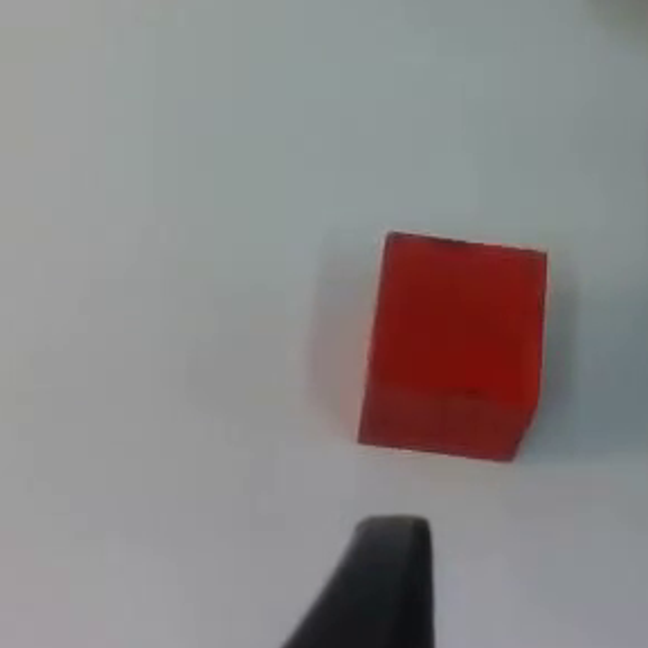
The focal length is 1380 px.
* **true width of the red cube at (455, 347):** 1.9 inches
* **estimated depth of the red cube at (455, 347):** 15.3 inches
